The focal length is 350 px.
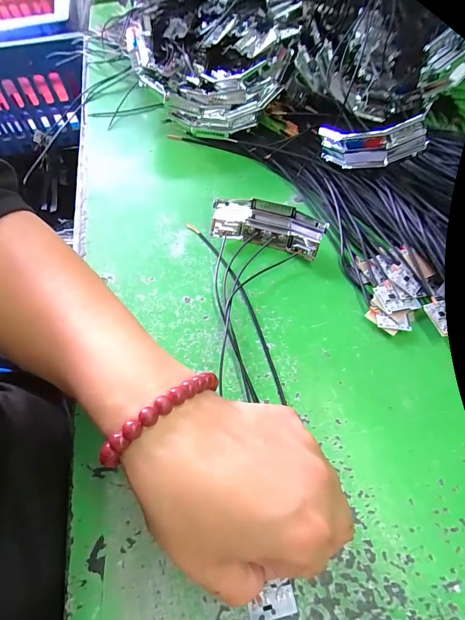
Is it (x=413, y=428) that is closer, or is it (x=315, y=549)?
(x=315, y=549)

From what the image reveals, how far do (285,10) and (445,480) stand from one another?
0.452 meters

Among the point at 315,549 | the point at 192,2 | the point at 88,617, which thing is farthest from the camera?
the point at 192,2

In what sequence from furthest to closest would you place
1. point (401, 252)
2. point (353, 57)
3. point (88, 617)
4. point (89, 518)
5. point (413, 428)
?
point (353, 57)
point (401, 252)
point (413, 428)
point (89, 518)
point (88, 617)

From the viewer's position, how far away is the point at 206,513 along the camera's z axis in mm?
139

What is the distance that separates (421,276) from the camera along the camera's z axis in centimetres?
28.7

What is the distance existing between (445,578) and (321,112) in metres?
0.425

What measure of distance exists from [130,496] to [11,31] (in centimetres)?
89.7

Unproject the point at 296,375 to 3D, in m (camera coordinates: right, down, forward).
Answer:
(0.046, 0.047, 0.252)

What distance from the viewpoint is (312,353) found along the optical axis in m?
0.261

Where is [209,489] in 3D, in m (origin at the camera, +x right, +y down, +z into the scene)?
(-0.009, 0.071, 0.139)

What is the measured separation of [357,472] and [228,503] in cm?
11.5

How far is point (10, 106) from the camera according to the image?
76.7cm

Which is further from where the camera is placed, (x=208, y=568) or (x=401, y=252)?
(x=401, y=252)

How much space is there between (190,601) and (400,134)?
367 millimetres

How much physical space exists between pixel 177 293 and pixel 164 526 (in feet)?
0.605

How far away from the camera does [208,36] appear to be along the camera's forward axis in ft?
1.334

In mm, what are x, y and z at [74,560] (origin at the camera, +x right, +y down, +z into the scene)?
(-89, 141, 198)

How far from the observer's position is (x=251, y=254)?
0.309 m

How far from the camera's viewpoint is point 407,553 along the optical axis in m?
0.195

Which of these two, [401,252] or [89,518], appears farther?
[401,252]

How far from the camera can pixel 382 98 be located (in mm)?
371

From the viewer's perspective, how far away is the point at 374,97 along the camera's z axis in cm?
37.0
